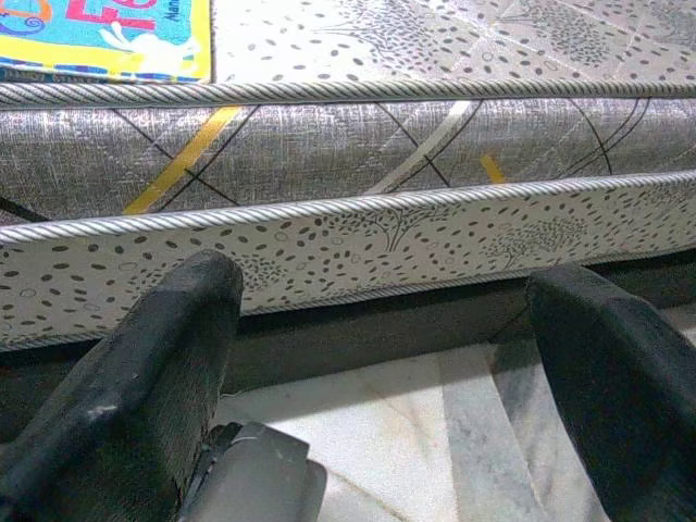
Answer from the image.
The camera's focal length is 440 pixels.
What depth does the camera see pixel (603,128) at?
328 millimetres

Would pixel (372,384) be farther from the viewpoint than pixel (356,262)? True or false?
True

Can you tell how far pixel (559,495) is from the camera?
589 millimetres

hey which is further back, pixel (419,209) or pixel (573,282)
Pixel (419,209)

